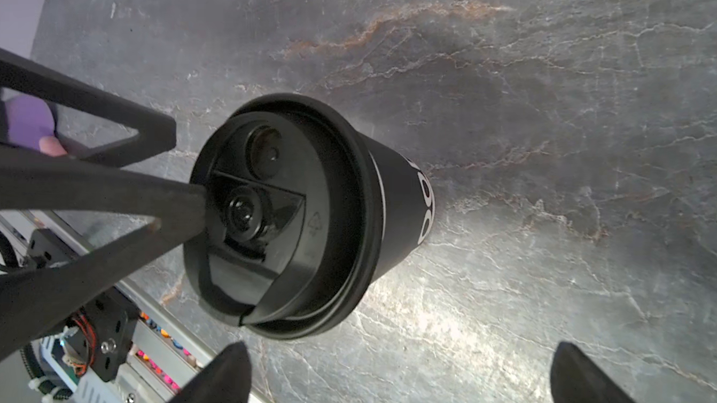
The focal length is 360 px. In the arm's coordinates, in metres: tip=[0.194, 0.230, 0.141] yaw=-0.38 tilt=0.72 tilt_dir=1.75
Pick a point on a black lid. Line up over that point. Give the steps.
Black lid: pixel (281, 258)
Going straight down, the gripper lands at: (490, 276)
Error right in the picture ≈ -0.042 m
Error up in the picture ≈ 0.023 m
Picture right, in the arm's axes = (cos(yaw), sin(yaw)) = (cos(-0.38), sin(-0.38)) = (0.929, -0.371)
Picture up, in the arm's axes = (-sin(yaw), cos(yaw)) = (0.371, 0.929)
Move = error right × picture right + error up × picture up = -0.042 × (0.929, -0.371) + 0.023 × (0.371, 0.929) = (-0.030, 0.037) m
New position = tip + move = (0.194, 0.230) + (-0.030, 0.037) = (0.164, 0.267) m
Length of the move = √((-0.030)² + 0.037²) = 0.048 m
Lined up to begin with (within 0.02 m)? 0.048 ≥ 0.02, so no
